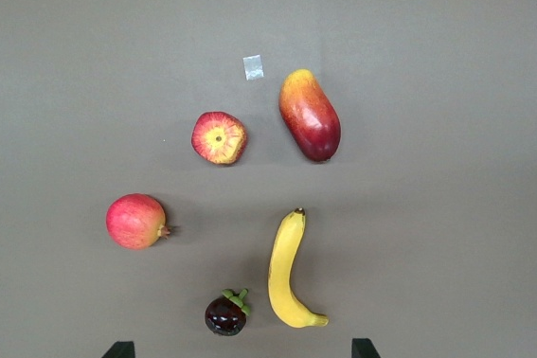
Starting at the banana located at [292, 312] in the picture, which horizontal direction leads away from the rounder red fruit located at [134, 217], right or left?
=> right
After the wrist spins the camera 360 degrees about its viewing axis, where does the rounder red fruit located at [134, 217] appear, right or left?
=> left
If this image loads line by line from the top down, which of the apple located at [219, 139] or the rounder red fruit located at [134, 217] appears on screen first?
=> the apple
